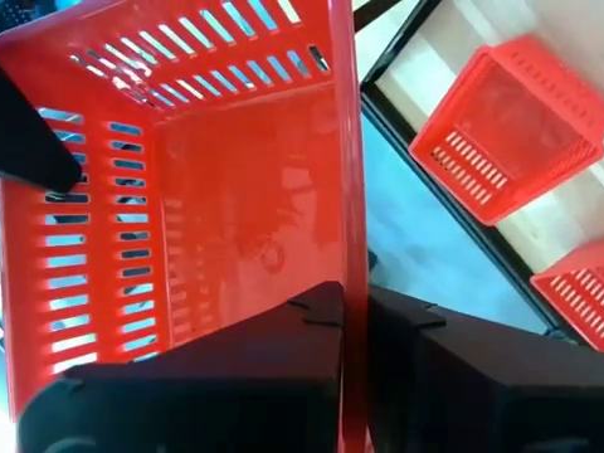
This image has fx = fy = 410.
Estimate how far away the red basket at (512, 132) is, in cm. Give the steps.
Real size ~ 14.4 cm
Opposite edges: (458, 198), (568, 69)
Apparent size = sqrt((568 - 458)**2 + (198 - 69)**2) = 170 px
Depth = focal length * real size / apparent size = 410 * 14.4 / 170 = 34.7 cm
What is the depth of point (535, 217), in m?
0.45
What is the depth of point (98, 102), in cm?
14.5
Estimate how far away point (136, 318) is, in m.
0.16
